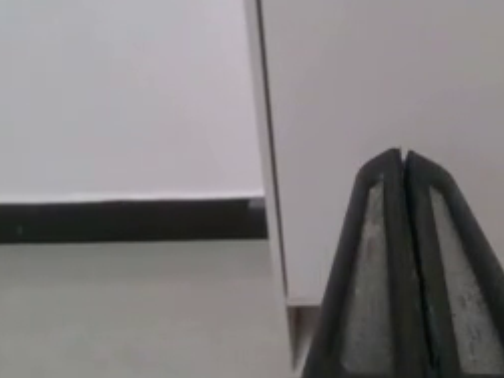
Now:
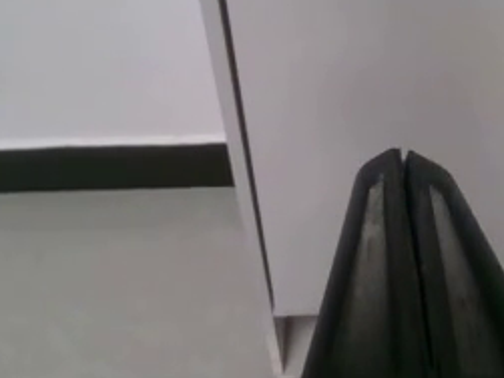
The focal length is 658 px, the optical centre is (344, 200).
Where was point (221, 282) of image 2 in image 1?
[244, 309]
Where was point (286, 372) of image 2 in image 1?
[294, 371]
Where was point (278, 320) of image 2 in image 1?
[290, 312]
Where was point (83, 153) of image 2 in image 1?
[132, 206]
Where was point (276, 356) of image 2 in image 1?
[291, 351]
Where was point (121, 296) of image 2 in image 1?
[159, 320]
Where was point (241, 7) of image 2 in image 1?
[281, 36]
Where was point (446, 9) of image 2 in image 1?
[412, 39]
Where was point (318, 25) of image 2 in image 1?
[330, 49]
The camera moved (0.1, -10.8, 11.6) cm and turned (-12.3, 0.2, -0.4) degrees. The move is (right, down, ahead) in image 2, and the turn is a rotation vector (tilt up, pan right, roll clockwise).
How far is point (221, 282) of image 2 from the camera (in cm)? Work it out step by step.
Same point in image 1: (244, 309)
Lens distortion: small
With the camera's turn undone = (244, 309) rotated by (12.3, -0.2, 0.4) degrees = (243, 166)
Parallax in y = 166 - 282 = -116 px
Pixels from centre = 166 - 200 = -34 px
Depth = (focal length × move down - pixels from centre × move ahead) / parallax = (658 × (-10.8) - (-34) × 11.6) / (-116) = (-7106.4 - (-394.4)) / (-116) = -6712 / (-116) = 57.9 cm
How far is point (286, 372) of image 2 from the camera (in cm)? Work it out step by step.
Same point in image 1: (294, 371)
Lens distortion: small
With the camera's turn undone = (294, 371) rotated by (12.3, -0.2, 0.4) degrees = (293, 226)
Parallax in y = 226 - 372 = -146 px
Pixels from centre = 226 - 200 = 26 px
Depth = (focal length × move down - pixels from centre × move ahead) / parallax = (658 × (-10.8) - 26 × 11.6) / (-146) = (-7106.4 - 301.6) / (-146) = -7408 / (-146) = 50.7 cm
